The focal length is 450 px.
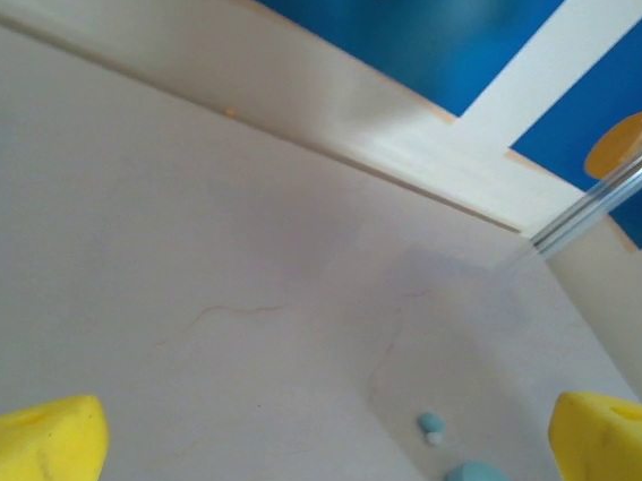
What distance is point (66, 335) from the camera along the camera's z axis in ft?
0.888

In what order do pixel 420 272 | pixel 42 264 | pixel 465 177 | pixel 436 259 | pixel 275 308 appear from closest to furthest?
pixel 42 264 < pixel 275 308 < pixel 420 272 < pixel 436 259 < pixel 465 177

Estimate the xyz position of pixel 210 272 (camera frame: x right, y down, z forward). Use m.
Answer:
(-0.093, 0.027, 0.371)

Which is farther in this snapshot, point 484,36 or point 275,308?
point 484,36

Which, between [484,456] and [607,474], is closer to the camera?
[607,474]

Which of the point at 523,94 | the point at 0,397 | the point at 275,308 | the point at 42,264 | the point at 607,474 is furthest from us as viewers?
the point at 523,94

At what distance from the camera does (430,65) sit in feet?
1.964

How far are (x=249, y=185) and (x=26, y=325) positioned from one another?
26.9cm

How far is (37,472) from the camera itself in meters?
0.073

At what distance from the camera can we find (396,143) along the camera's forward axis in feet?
2.236

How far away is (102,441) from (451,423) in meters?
0.381

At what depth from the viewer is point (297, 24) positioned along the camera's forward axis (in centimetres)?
52.1

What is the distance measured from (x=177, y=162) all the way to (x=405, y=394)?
0.312 meters

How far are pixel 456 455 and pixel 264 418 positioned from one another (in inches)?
7.47

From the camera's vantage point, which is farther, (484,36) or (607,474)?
(484,36)

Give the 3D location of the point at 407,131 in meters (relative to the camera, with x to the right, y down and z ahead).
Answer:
(0.129, -0.162, 0.670)

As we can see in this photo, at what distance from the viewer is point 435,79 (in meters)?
0.616

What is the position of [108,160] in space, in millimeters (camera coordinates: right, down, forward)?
(-188, -71, 392)

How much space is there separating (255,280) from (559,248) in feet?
2.490

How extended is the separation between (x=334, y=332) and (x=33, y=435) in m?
0.343

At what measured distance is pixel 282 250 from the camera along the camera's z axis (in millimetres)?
443

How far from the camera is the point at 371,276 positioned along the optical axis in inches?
19.67

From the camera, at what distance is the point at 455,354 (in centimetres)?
49.0
